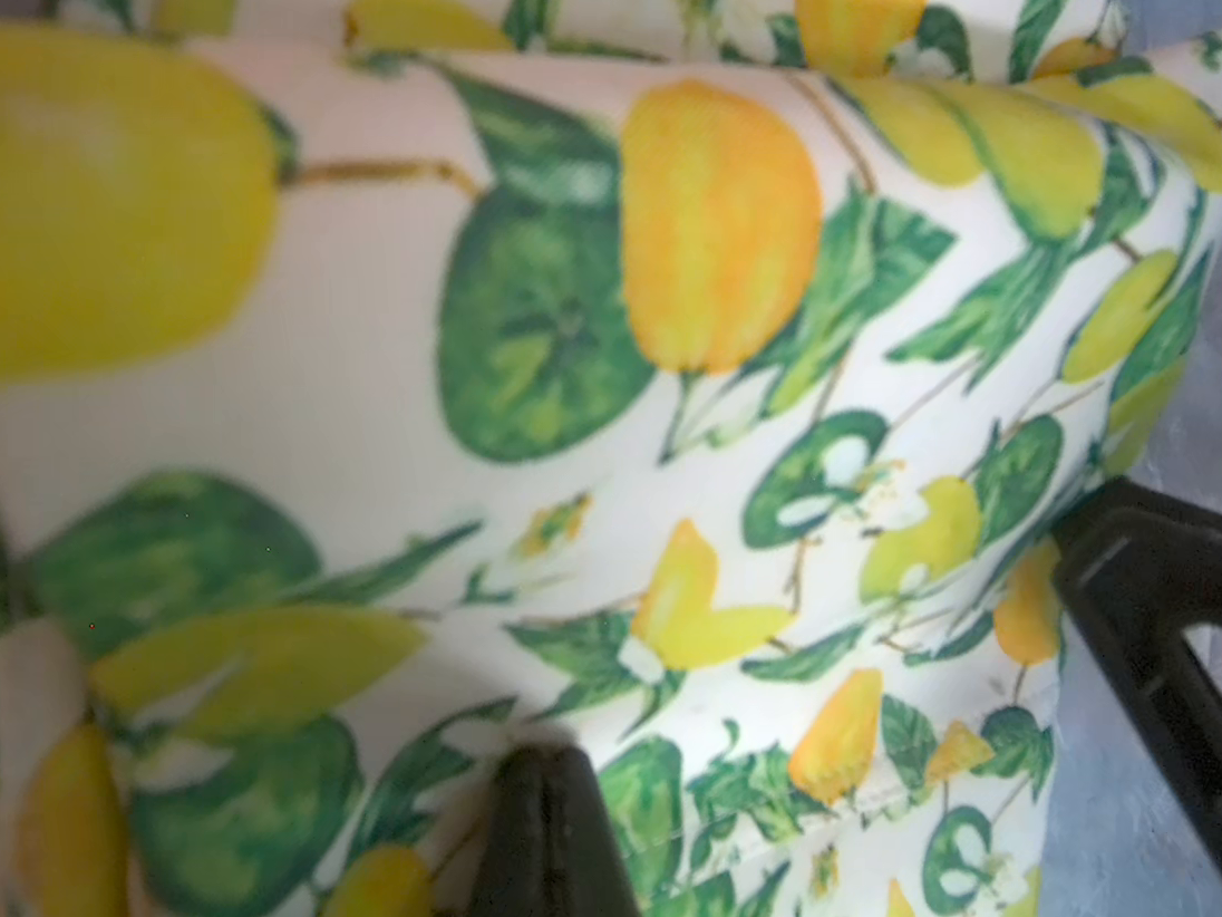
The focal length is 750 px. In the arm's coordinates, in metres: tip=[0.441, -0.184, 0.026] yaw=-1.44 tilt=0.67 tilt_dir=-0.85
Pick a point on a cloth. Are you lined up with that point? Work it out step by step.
Cloth: pixel (604, 341)
Going straight down, the gripper lands at: (499, 748)
Gap right in the image ~ -0.008 m, ignoring height (the point only appears right of the landing spot because of the viewpoint)
Gap up in the image ~ 0.055 m
Image right, in the arm's axes = (cos(yaw), sin(yaw)) = (cos(-1.44), sin(-1.44)) = (0.130, -0.991)
Image up, in the arm's axes = (-sin(yaw), cos(yaw)) = (0.991, 0.130)
Move = gap right * image right + gap up * image up = -0.008 * (0.130, -0.991) + 0.055 * (0.991, 0.130) = (0.053, 0.015) m
Goal = tip + move = (0.441, -0.184) + (0.053, 0.015) = (0.494, -0.169) m
Distance to move = sqrt(0.053**2 + 0.015**2) = 0.055 m
Lined up (within 0.02 m)? 0.055 >= 0.02, so no
